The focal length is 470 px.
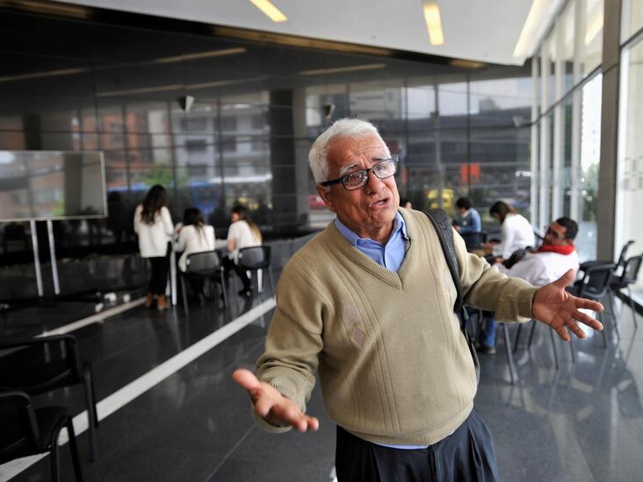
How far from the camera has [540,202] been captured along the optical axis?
12.9 m

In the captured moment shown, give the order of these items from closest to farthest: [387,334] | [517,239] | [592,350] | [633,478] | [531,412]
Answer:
[387,334], [633,478], [531,412], [592,350], [517,239]

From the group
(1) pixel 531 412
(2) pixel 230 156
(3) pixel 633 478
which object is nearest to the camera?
(3) pixel 633 478

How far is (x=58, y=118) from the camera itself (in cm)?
797

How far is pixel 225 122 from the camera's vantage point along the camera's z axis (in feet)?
33.7

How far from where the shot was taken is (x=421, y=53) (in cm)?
1165

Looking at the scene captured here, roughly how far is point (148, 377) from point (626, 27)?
22.3 ft

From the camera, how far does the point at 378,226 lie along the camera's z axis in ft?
4.24

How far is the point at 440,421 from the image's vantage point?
50.3 inches

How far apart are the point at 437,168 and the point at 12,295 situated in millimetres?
10263

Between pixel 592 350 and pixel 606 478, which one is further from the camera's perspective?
pixel 592 350

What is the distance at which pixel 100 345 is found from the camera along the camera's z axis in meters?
4.84

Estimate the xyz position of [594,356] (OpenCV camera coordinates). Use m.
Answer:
(2.38, 1.01, 4.07)

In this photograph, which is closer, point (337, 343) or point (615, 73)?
point (337, 343)

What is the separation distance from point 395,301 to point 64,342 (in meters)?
2.18

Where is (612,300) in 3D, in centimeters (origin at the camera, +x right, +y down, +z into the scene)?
(301, 62, 483)

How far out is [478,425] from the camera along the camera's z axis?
1477 millimetres

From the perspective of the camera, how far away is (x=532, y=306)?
131 cm

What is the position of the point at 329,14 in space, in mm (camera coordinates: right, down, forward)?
(131, -3567, 7359)

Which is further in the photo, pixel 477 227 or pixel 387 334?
pixel 477 227

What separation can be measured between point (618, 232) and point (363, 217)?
246 inches

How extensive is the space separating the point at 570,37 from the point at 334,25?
4.63 m

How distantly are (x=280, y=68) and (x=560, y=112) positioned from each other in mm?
6231
